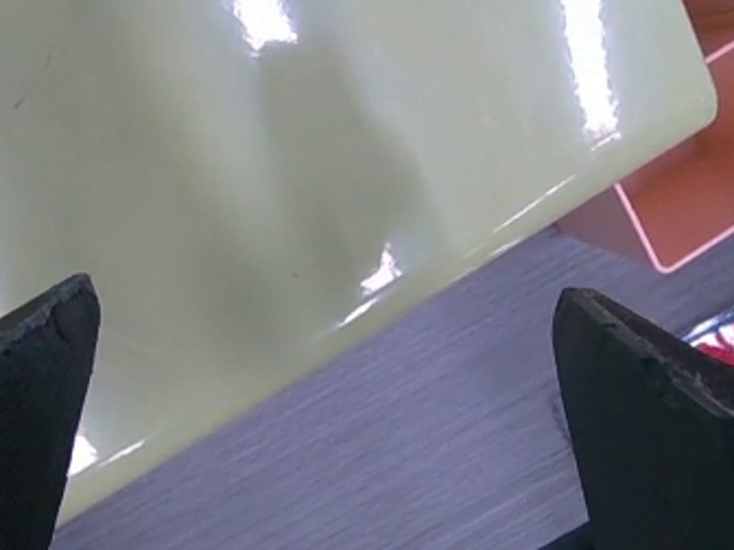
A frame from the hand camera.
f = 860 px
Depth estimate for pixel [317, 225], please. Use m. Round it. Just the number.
0.19
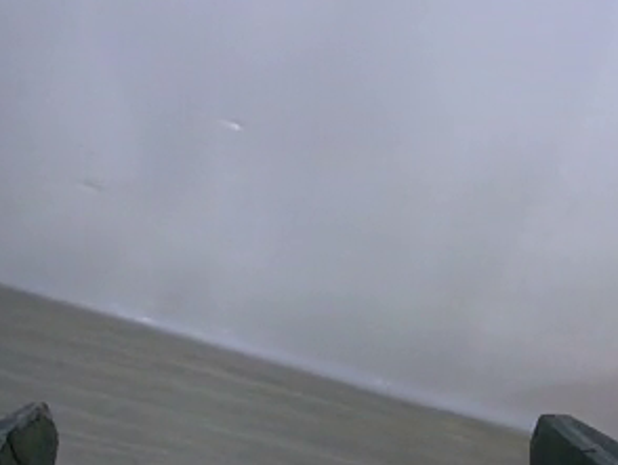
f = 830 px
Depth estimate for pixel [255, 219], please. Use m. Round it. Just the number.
0.33
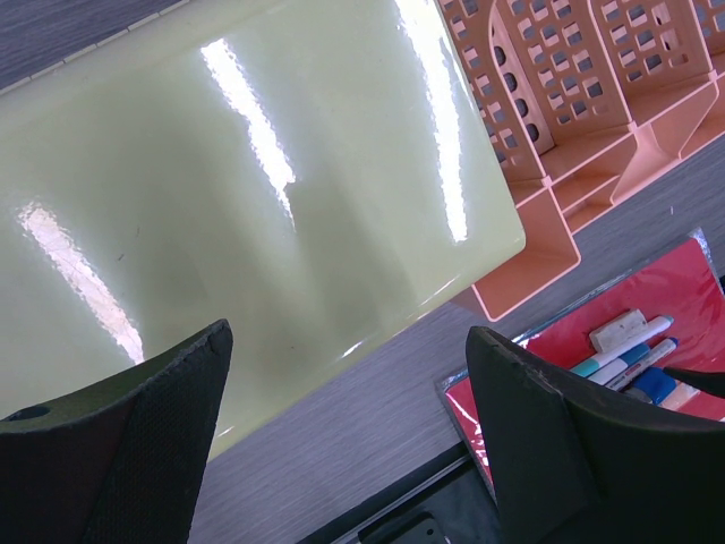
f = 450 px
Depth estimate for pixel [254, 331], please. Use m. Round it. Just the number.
0.17
